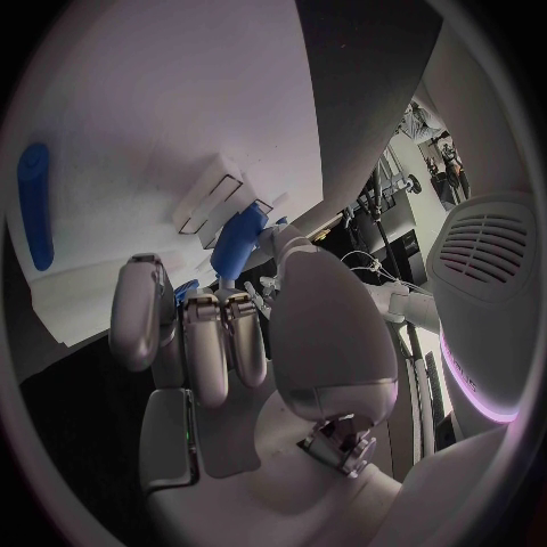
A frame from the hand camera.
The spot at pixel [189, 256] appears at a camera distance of 18.6 centimetres.
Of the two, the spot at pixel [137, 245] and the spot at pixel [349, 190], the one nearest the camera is the spot at pixel [137, 245].
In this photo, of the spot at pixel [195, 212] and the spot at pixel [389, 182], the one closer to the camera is the spot at pixel [195, 212].
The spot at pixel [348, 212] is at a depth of 116.7 centimetres.
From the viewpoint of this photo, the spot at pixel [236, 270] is 13.1 centimetres away.
